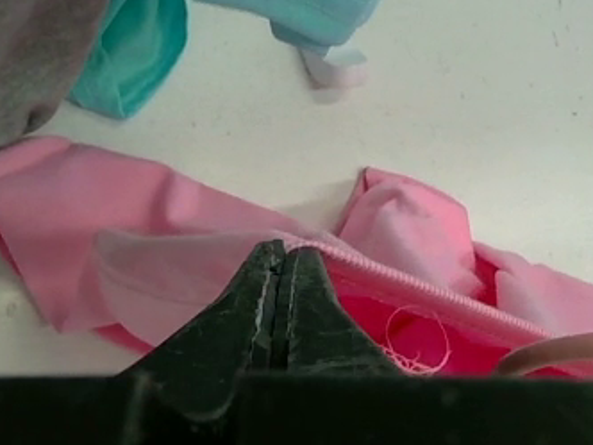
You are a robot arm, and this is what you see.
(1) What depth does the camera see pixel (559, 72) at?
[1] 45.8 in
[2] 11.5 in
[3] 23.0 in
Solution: 3
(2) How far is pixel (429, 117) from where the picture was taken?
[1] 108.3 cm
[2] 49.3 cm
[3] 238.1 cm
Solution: 2
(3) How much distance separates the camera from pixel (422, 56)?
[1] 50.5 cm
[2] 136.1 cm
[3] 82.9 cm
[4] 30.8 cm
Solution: 1
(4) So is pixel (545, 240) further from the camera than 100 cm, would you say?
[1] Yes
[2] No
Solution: 2
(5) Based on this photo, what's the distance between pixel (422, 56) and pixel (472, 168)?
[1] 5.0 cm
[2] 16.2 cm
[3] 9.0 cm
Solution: 3
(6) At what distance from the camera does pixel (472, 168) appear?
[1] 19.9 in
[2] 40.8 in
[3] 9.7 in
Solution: 1
